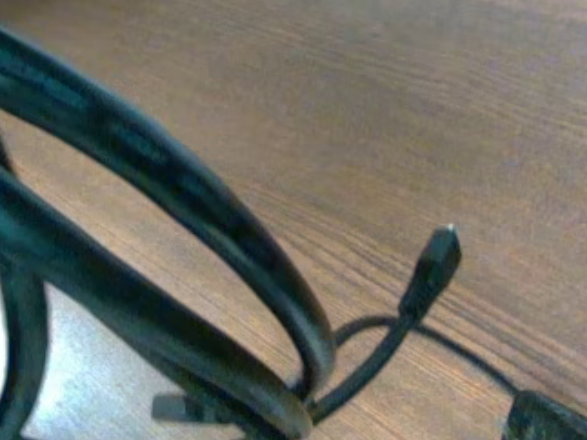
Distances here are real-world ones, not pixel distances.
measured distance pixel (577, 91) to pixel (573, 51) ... 0.039 m
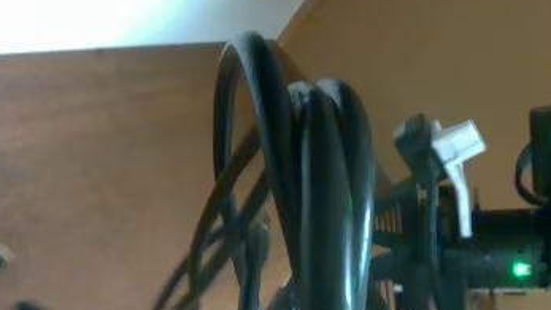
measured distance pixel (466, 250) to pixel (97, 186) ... 0.479 m
